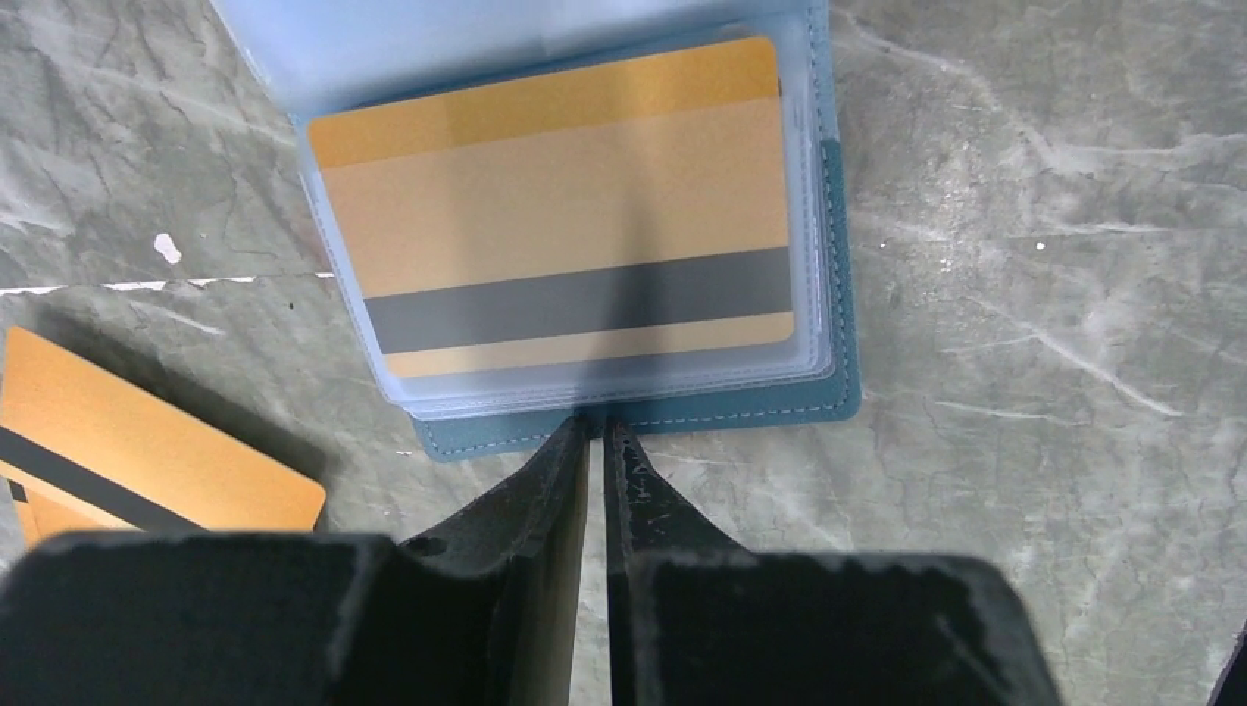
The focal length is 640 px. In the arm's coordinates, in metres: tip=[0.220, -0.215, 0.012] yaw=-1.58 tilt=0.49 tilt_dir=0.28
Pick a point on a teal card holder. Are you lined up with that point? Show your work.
Teal card holder: at (737, 408)
Spot straight below the gripper: (599, 421)
Gap right in the image ≈ 0.032 m
Gap up in the image ≈ 0.008 m
Image right, in the arm's axes = (cos(yaw), sin(yaw)) = (cos(-1.58), sin(-1.58)) = (-0.009, -1.000)
Image up, in the arm's axes = (-sin(yaw), cos(yaw)) = (1.000, -0.009)
Move = gap right × image right + gap up × image up = 0.032 × (-0.009, -1.000) + 0.008 × (1.000, -0.009) = (0.008, -0.032) m
New position = tip + move = (0.220, -0.215) + (0.008, -0.032) = (0.228, -0.247) m
Length of the move = √(0.008² + (-0.032)²) = 0.033 m
Lined up (within 0.02 m)? 0.033 ≥ 0.02, so no
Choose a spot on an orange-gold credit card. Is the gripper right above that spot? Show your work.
Orange-gold credit card: at (559, 221)
Spot straight below the gripper: (599, 421)
Gap right in the image ≈ -0.004 m
Gap up in the image ≈ 0.051 m
Image right, in the arm's axes = (cos(yaw), sin(yaw)) = (cos(-1.58), sin(-1.58)) = (-0.009, -1.000)
Image up, in the arm's axes = (-sin(yaw), cos(yaw)) = (1.000, -0.009)
Move = gap right × image right + gap up × image up = -0.004 × (-0.009, -1.000) + 0.051 × (1.000, -0.009) = (0.051, 0.004) m
New position = tip + move = (0.220, -0.215) + (0.051, 0.004) = (0.271, -0.211) m
Length of the move = √(0.051² + 0.004²) = 0.051 m
Lined up (within 0.02 m)? 0.051 ≥ 0.02, so no
